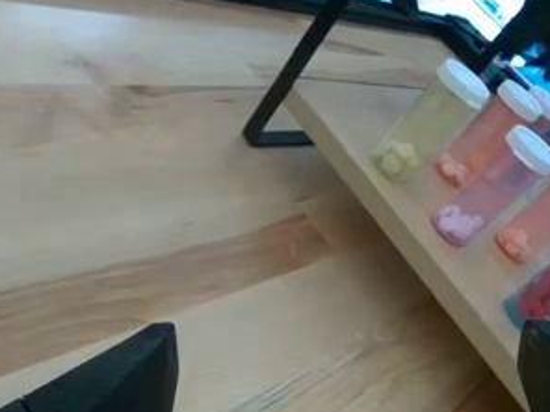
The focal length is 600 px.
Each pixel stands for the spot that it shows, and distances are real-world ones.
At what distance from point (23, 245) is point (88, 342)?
0.044 m

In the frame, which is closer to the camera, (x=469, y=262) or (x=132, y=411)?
(x=132, y=411)

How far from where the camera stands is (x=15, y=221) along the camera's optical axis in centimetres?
22.3

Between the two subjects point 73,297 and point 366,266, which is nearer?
point 73,297

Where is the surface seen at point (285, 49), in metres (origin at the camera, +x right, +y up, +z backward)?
(0.008, 0.117, -0.458)

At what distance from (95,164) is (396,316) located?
0.164 meters

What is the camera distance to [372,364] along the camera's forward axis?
0.272 m

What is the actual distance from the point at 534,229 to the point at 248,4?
0.280 m

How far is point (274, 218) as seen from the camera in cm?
30.8

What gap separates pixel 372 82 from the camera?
0.506 m

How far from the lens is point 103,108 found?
11.62 inches

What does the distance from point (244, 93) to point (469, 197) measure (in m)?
0.157

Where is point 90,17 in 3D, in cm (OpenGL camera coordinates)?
(-10.2, 10.4, -34.3)

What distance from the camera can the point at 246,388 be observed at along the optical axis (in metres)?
0.226

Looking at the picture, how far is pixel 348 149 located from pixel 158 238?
108 millimetres

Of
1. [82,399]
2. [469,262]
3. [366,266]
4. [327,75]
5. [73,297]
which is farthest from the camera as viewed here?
[327,75]

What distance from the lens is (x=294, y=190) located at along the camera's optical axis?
33.6 cm

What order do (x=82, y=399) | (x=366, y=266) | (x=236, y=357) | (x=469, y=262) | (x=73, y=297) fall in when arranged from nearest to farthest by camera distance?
1. (x=82, y=399)
2. (x=73, y=297)
3. (x=236, y=357)
4. (x=469, y=262)
5. (x=366, y=266)

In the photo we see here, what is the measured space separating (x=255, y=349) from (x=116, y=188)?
0.092m

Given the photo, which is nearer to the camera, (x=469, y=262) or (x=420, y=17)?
(x=469, y=262)

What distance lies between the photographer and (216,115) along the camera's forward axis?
13.56 inches

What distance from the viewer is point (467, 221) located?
0.295 m

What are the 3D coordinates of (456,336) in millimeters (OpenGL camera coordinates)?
(99, -72, -322)
